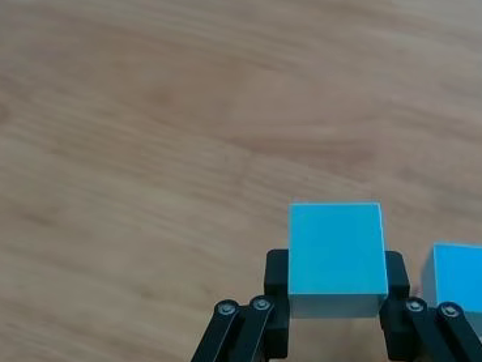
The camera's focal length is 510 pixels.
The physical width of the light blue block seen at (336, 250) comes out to 3 cm.
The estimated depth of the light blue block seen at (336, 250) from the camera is 16 cm.
